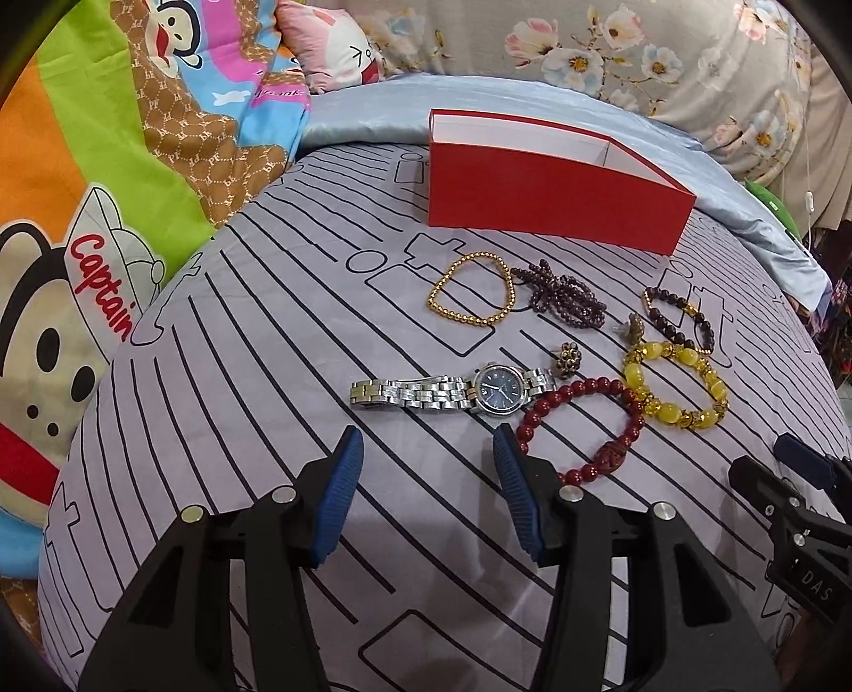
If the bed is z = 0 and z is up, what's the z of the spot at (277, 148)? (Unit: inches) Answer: 0.8 inches
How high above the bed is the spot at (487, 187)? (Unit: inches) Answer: 1.4 inches
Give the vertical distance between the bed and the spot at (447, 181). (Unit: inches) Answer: 1.5 inches
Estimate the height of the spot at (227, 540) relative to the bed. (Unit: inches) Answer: 1.8 inches
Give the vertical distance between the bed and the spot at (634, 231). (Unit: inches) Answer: 0.8 inches
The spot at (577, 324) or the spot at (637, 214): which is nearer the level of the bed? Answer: The spot at (577, 324)
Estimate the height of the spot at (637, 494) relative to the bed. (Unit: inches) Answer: 0.0 inches
